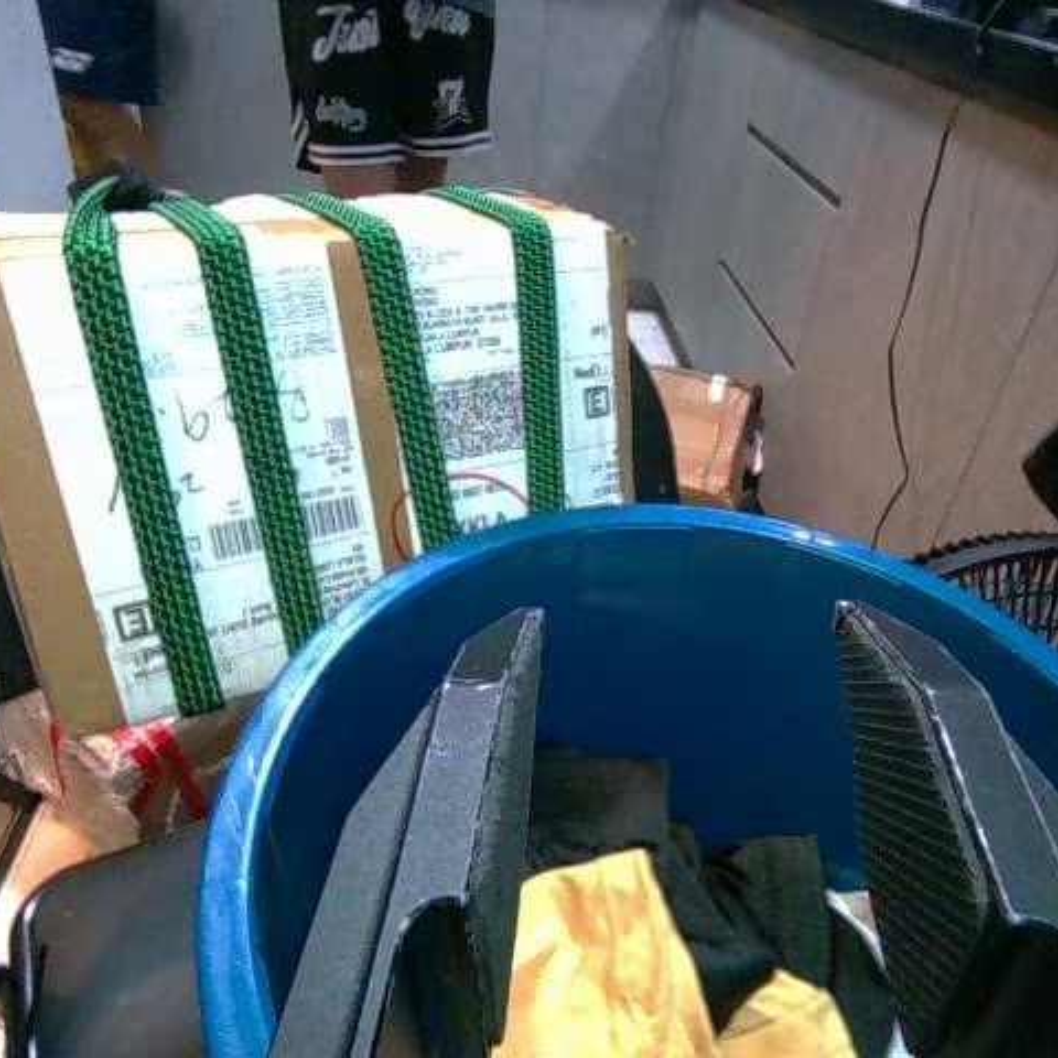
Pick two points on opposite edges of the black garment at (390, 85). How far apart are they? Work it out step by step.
True size ≈ 24.4 cm
Opposite edges: (289, 85), (488, 85)
Size in pixels = 488 − 289 = 199 px
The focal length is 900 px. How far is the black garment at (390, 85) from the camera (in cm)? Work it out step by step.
Depth = focal length × true size / size in pixels = 900 × 24.4 / 199 = 110.4 cm
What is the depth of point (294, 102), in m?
1.100
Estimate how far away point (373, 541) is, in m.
0.340
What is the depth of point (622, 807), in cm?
32.9
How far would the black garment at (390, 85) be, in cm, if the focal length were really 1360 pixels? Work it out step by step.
Depth = focal length × true size / size in pixels = 1360 × 24.4 / 199 = 166.8 cm
